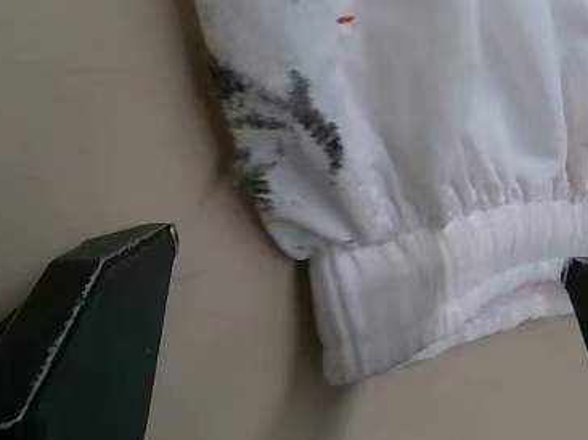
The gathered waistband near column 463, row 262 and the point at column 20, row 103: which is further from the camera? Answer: gathered waistband near column 463, row 262
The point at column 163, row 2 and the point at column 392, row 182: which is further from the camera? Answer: point at column 392, row 182
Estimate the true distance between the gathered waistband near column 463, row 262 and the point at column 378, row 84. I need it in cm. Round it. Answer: 4
